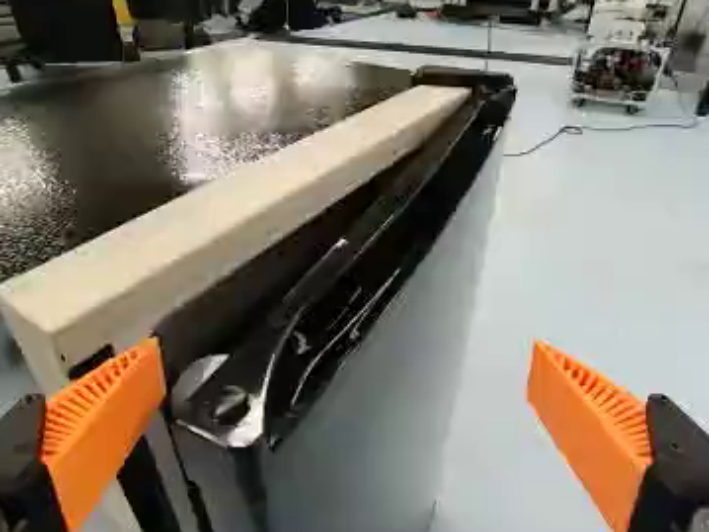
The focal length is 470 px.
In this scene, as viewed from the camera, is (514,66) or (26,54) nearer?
(26,54)

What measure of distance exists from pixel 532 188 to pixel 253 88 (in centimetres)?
194.0

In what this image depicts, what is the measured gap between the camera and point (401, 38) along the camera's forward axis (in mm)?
4976

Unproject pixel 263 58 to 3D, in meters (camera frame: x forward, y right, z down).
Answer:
(0.576, -0.113, -0.259)

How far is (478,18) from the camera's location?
5.89 m

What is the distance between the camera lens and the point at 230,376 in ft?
0.62

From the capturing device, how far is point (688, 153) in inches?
99.09

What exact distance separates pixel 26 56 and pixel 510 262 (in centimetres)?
379.6

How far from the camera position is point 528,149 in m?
2.56

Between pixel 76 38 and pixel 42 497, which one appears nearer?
pixel 42 497

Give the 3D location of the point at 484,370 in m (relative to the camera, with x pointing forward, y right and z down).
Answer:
(1.248, 0.340, 0.273)

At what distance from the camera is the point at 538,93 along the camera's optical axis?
11.164 feet

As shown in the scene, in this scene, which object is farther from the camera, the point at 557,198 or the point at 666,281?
the point at 557,198

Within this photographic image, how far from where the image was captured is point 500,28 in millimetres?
5381

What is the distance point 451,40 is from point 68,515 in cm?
545.5

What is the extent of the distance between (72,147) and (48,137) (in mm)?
33

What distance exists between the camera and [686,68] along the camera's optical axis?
3379 mm
